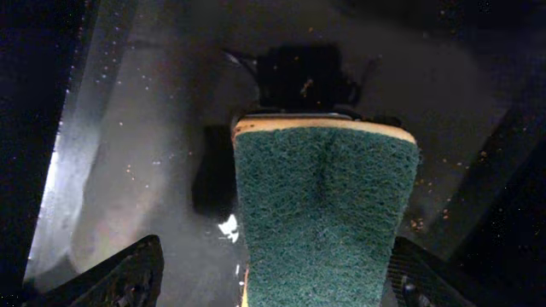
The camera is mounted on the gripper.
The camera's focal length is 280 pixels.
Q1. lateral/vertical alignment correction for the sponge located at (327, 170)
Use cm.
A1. Right 1.5 cm, up 3.4 cm

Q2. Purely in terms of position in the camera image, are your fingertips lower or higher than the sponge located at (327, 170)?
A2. Lower

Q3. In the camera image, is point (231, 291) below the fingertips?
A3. Yes

